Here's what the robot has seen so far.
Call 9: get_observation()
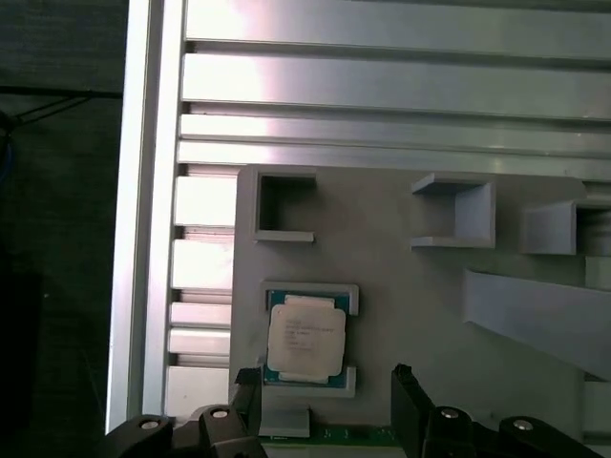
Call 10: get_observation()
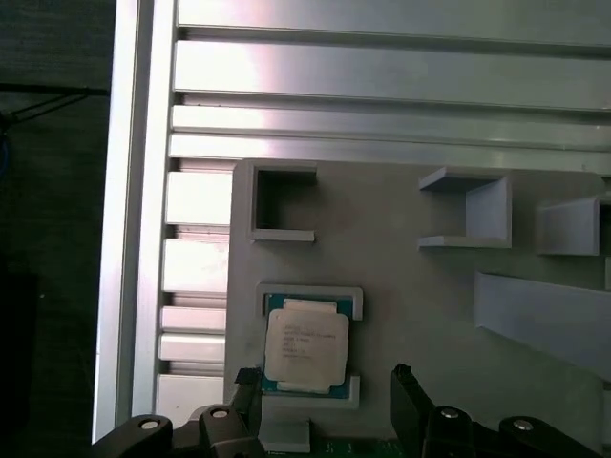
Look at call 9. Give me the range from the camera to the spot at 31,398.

105.5 cm

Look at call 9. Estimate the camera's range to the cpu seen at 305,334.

21.5 cm

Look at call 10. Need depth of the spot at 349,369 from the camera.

21.3 cm

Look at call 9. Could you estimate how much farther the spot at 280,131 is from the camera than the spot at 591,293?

11.0 cm

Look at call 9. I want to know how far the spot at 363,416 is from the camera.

22.9 cm

